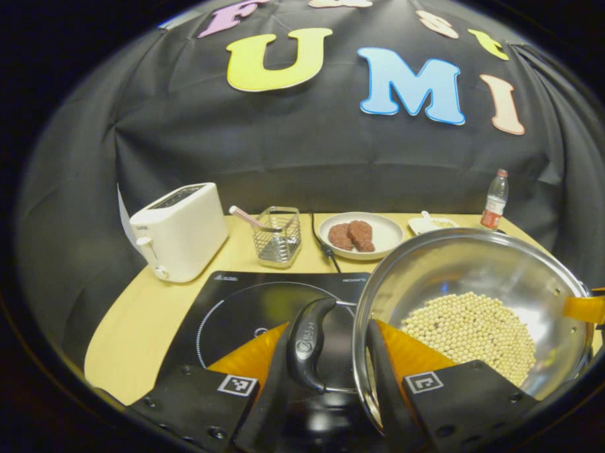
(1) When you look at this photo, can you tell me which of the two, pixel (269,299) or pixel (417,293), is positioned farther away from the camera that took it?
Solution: pixel (269,299)
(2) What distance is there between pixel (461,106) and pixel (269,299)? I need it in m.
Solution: 0.850
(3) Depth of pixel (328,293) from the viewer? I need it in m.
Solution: 0.296
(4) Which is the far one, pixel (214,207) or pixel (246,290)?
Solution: pixel (214,207)
